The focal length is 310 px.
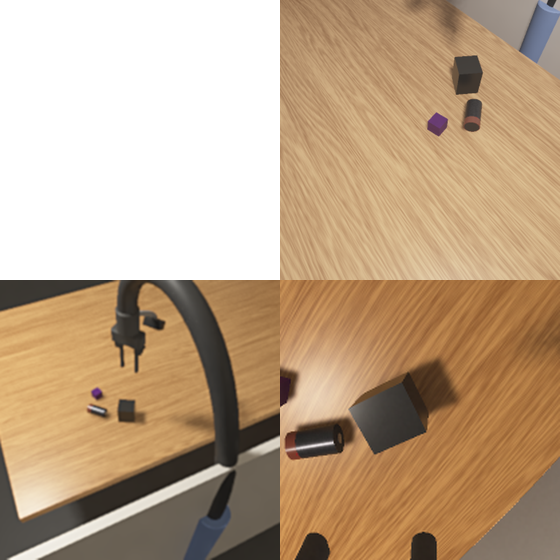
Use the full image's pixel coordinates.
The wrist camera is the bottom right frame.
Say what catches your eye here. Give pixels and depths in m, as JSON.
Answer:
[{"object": "battery", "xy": [314, 442], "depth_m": 0.317}, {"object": "block", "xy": [390, 413], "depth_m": 0.273}]

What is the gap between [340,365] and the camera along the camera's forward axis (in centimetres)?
32.3

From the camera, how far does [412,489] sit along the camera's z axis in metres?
0.36

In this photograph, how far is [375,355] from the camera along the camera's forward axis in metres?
0.32

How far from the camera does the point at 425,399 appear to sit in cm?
33.0

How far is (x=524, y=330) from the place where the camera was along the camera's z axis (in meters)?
0.30

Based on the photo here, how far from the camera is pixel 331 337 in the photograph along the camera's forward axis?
1.029 ft
